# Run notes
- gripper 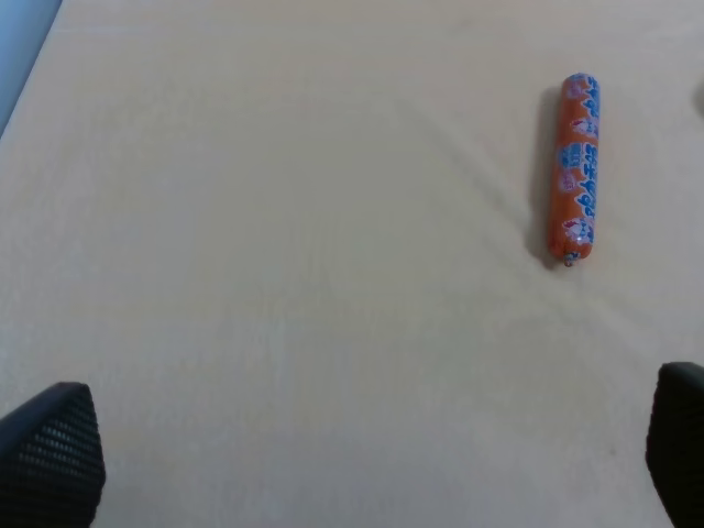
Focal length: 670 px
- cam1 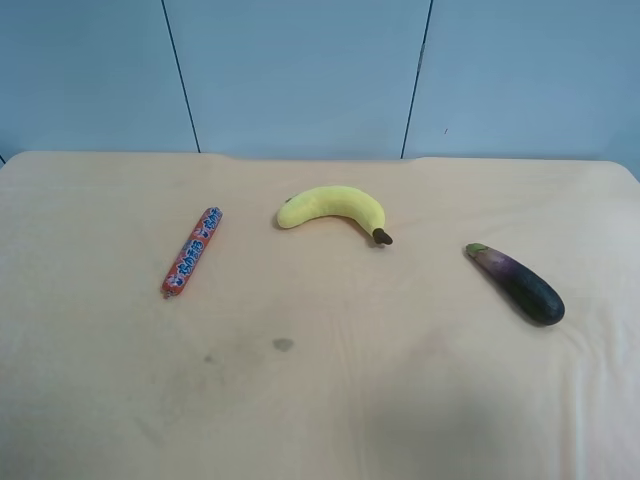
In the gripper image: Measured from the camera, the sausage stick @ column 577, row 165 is 43.6 cm away.
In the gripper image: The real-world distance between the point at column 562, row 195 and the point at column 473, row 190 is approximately 5.9 cm.
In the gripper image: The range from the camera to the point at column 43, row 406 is 10.5 cm.
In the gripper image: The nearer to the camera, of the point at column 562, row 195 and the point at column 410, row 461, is the point at column 410, row 461.
